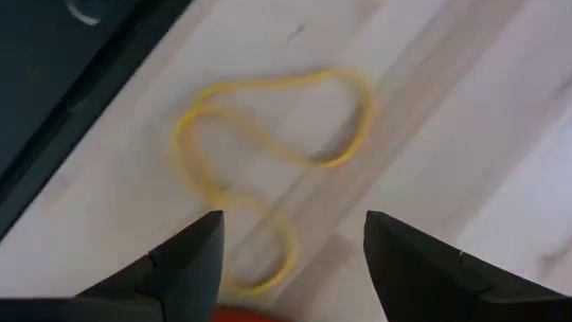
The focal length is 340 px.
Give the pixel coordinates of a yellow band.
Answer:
(270, 140)

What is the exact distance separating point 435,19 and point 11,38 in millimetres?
148

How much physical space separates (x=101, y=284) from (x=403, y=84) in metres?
0.118

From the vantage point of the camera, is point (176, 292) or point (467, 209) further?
point (467, 209)

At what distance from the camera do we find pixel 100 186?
12.0cm

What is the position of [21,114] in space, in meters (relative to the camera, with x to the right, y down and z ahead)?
(-0.090, -0.016, 0.112)

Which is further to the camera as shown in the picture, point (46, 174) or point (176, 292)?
point (46, 174)

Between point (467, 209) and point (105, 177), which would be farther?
point (467, 209)

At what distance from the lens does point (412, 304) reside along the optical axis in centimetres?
7.9

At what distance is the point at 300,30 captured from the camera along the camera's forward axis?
12.5 cm

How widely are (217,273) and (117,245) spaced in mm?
53

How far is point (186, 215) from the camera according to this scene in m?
0.127

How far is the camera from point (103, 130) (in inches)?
4.63

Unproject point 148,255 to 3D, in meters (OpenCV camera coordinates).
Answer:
(-0.030, 0.020, 0.072)

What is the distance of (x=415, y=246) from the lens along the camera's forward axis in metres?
0.080

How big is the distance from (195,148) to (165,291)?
7.1 centimetres

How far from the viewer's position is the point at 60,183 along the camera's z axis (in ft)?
0.386

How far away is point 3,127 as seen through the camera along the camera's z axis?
0.112 meters
